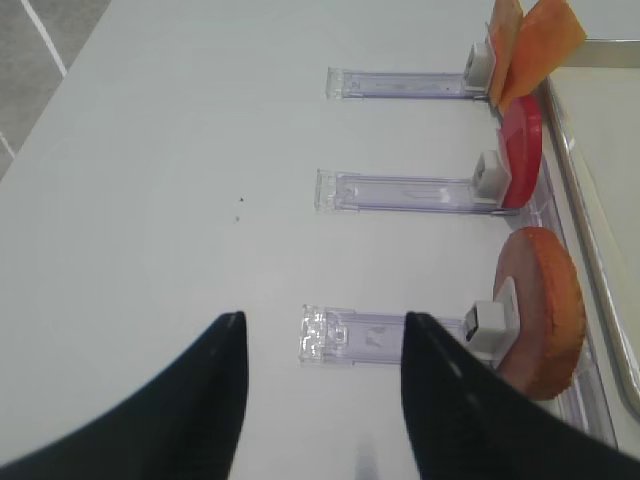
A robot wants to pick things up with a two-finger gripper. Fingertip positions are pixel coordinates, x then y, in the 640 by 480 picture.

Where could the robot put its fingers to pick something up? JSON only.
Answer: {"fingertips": [[473, 281], [614, 327]]}

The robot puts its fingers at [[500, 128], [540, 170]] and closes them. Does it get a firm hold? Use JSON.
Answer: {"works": false, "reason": "too_narrow"}

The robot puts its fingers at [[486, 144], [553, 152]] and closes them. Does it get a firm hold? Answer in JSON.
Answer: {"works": true}

